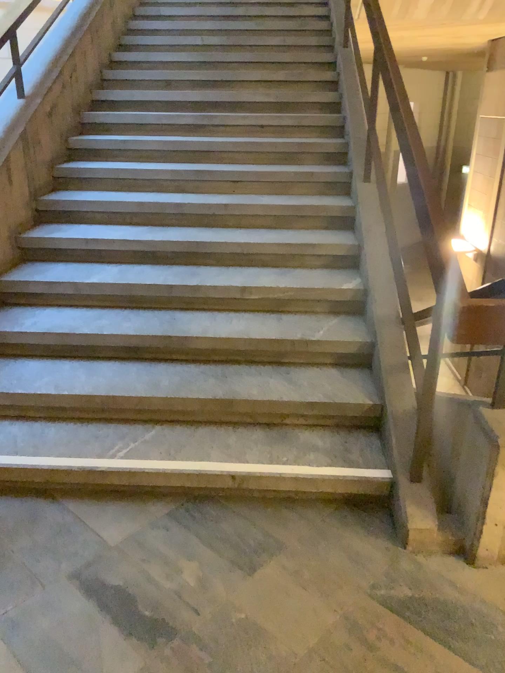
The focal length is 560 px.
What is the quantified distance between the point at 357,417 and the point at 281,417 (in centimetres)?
33

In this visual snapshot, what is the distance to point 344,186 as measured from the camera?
361 centimetres

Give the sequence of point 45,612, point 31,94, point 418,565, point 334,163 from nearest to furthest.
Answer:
1. point 45,612
2. point 418,565
3. point 31,94
4. point 334,163

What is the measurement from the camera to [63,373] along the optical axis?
261 centimetres

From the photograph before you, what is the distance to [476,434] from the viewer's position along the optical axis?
6.34 feet

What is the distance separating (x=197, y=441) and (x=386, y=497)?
80 cm

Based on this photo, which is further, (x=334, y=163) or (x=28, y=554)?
(x=334, y=163)

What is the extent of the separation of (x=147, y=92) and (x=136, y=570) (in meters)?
3.73

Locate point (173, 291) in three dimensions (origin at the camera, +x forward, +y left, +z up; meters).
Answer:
(2.95, 0.41, 0.20)

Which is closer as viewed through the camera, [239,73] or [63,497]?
[63,497]

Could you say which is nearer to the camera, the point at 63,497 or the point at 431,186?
the point at 431,186

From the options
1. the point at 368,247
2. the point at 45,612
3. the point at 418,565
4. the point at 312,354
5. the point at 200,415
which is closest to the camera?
the point at 45,612

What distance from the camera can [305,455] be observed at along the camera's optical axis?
2275 millimetres

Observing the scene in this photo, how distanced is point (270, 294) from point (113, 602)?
165cm

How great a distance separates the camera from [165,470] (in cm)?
219

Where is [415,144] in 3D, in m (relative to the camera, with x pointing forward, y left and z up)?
(2.20, -0.65, 0.73)

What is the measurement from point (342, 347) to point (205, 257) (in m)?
1.00

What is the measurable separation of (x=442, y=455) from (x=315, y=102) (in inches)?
123

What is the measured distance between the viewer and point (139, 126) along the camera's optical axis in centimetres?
413

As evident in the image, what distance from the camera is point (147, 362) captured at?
2668 mm

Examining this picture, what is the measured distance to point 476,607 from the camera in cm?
176

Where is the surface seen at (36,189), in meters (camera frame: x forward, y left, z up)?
(3.38, 1.30, 0.85)

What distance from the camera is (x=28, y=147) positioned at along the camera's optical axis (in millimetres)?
3279
